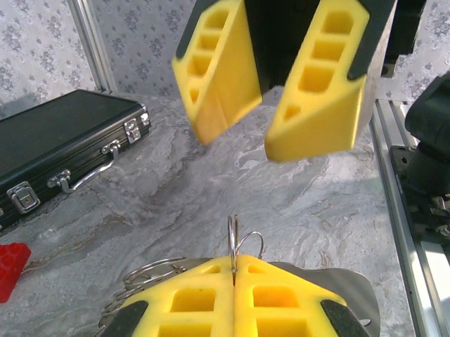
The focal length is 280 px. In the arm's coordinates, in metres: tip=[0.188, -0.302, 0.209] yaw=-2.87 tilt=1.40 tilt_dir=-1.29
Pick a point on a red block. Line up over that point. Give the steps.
Red block: pixel (15, 254)
Spot straight below the gripper: below the picture
Gap right in the picture ~ -0.256 m
Gap up in the picture ~ 0.139 m
Picture right, in the arm's axes = (cos(yaw), sin(yaw)) = (cos(-2.87), sin(-2.87)) = (-0.963, -0.268)
Picture up, in the arm's axes = (-sin(yaw), cos(yaw)) = (0.268, -0.963)
Move = gap right * picture right + gap up * picture up = -0.256 * (-0.963, -0.268) + 0.139 * (0.268, -0.963) = (0.284, -0.065) m
Target = tip + move = (0.188, -0.302) + (0.284, -0.065) = (0.472, -0.367) m
Length of the move = sqrt(0.284**2 + (-0.065)**2) = 0.291 m
Lined up before the move (within 0.02 m)? 0.291 >= 0.02, so no
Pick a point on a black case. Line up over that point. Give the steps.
Black case: pixel (61, 142)
Spot straight below the gripper: below the picture
Gap right in the picture ~ -0.260 m
Gap up in the picture ~ 0.298 m
Picture right, in the arm's axes = (cos(yaw), sin(yaw)) = (cos(-2.87), sin(-2.87)) = (-0.963, -0.268)
Picture up, in the arm's axes = (-sin(yaw), cos(yaw)) = (0.268, -0.963)
Move = gap right * picture right + gap up * picture up = -0.260 * (-0.963, -0.268) + 0.298 * (0.268, -0.963) = (0.330, -0.217) m
Target = tip + move = (0.188, -0.302) + (0.330, -0.217) = (0.518, -0.519) m
Length of the move = sqrt(0.330**2 + (-0.217)**2) = 0.395 m
Lined up before the move (within 0.02 m)? 0.395 >= 0.02, so no
